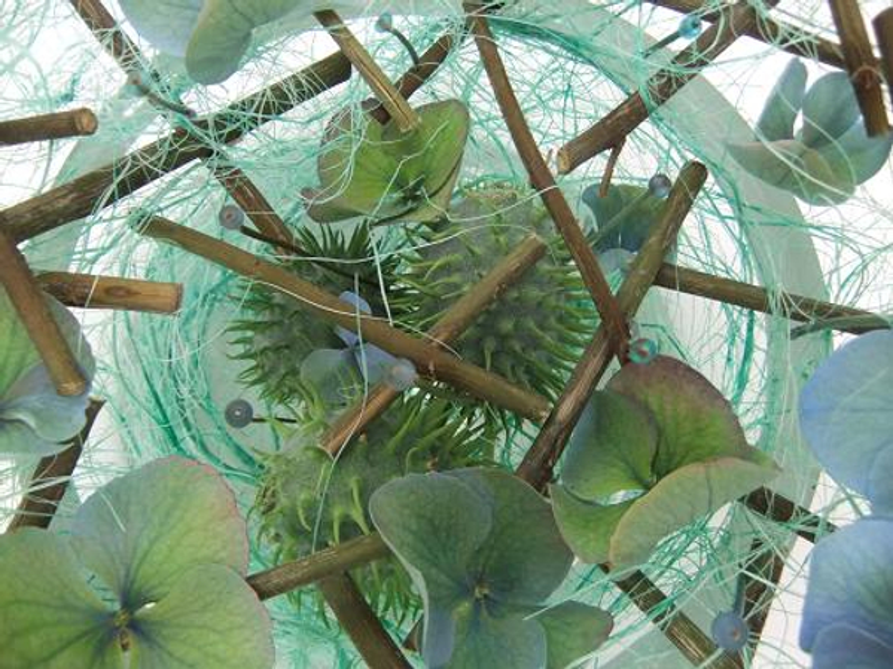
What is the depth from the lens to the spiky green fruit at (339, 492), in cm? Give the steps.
Edges: (483, 409), (378, 612)
Physical span parallel to the image plane: about 3.6 cm
Span in the image = sqrt((483 - 378)^2 + (612 - 409)^2) = 229 px
Focal length: about 1200 px
Distance from the camera = focal length * physical span / span in the image = 1200 * 3.6 / 229 = 18.9 cm
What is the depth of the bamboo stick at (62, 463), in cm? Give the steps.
Edges: (91, 399), (30, 527)
Physical span parallel to the image plane: about 2.3 cm
Span in the image = sqrt((91 - 30)^2 + (527 - 399)^2) = 142 px
Distance from the camera = focal length * physical span / span in the image = 1200 * 2.3 / 142 = 19.4 cm
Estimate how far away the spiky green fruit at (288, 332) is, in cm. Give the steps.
Edges: (326, 245), (326, 409)
Physical span parallel to the image plane: about 3.3 cm
Span in the image = 409 - 245 = 164 px
Distance from the camera = focal length * physical span / span in the image = 1200 * 3.3 / 164 = 24.1 cm
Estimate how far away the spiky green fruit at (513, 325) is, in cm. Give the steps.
Edges: (419, 235), (593, 327)
Physical span parallel to the image plane: about 3.6 cm
Span in the image = sqrt((593 - 419)^2 + (327 - 235)^2) = 197 px
Distance from the camera = focal length * physical span / span in the image = 1200 * 3.6 / 197 = 21.9 cm
